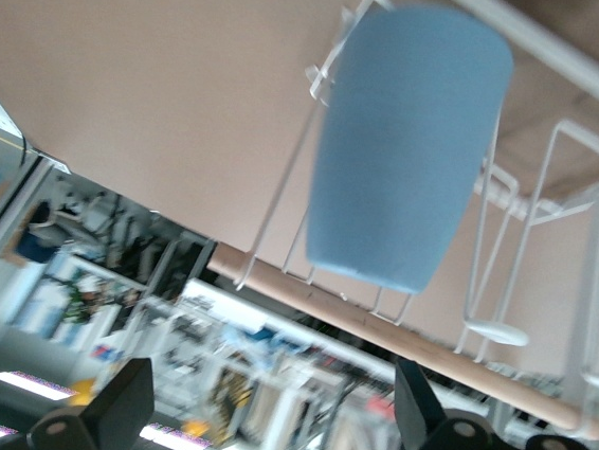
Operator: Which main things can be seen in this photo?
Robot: A blue cup, a white wire rack, a light wooden rod, black gripper fingers and a cluttered room in the background.
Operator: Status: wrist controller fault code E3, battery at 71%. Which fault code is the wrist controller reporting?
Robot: The wrist controller is reporting fault code E3.
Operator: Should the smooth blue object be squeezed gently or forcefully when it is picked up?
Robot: Gently
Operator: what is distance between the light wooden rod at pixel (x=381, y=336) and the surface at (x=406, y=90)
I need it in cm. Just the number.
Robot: 12.1
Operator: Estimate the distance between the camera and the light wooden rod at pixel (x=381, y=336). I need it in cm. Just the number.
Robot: 21.2
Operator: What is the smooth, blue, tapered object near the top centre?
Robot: Cup
